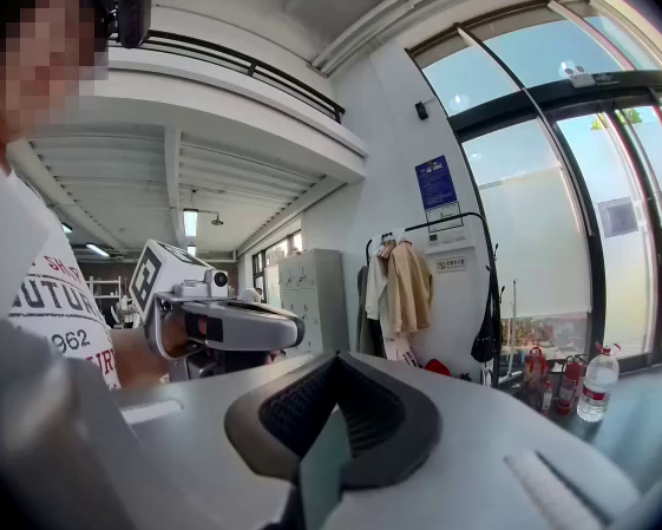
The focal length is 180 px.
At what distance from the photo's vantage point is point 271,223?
364.6cm

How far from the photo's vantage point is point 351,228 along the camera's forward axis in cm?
214.1

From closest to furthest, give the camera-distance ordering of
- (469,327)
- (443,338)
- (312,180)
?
(469,327)
(443,338)
(312,180)

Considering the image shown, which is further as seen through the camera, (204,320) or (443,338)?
(443,338)

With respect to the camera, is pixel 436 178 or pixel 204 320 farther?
pixel 436 178

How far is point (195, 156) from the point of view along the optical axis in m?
1.543

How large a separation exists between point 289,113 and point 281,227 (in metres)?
2.335

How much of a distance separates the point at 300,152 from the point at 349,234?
1.073 meters

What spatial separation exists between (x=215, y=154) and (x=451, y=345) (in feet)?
9.925

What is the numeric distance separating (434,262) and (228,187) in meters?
2.788

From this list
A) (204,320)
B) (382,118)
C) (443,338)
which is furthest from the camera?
(382,118)

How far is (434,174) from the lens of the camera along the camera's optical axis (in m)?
1.347

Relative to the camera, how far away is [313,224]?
2.735 m

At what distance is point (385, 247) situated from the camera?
4.686ft

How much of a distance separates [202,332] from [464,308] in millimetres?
1640

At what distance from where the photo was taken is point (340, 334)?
2.088 metres

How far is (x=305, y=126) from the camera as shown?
148.6 centimetres

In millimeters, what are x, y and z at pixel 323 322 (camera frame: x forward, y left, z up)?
(1941, 84, -647)

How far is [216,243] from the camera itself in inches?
187.26

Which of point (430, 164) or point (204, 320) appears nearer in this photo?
point (204, 320)

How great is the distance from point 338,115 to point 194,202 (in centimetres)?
261.2

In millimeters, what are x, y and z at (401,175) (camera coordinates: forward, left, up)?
(1603, -705, 911)

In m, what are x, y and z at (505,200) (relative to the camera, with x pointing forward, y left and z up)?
(1.154, -1.594, 0.604)
